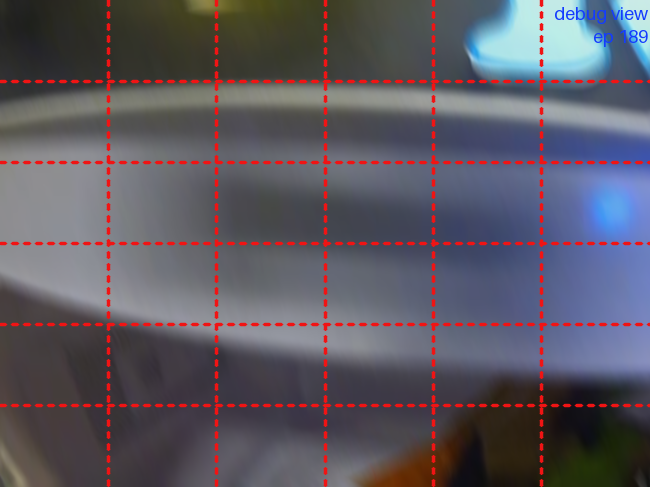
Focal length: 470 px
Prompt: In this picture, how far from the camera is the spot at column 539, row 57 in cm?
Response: I'd estimate 31 centimetres.

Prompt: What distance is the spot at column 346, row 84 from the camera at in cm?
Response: Close to 38 centimetres.

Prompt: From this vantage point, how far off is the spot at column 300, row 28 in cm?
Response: Its depth is about 40 centimetres.

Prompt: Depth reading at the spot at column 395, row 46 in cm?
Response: 37 centimetres from the camera.

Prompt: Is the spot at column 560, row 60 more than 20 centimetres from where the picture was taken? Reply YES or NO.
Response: YES

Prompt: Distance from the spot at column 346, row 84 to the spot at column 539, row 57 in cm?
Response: My estimate is 16 centimetres.

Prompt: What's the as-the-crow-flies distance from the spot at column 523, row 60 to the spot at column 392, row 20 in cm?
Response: 12 centimetres or so.

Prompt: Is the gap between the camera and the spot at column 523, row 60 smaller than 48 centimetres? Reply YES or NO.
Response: YES

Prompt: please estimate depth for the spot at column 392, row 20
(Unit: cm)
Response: Roughly 37 centimetres.

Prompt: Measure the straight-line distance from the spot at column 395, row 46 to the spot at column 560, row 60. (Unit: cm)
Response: Looks like 14 centimetres.

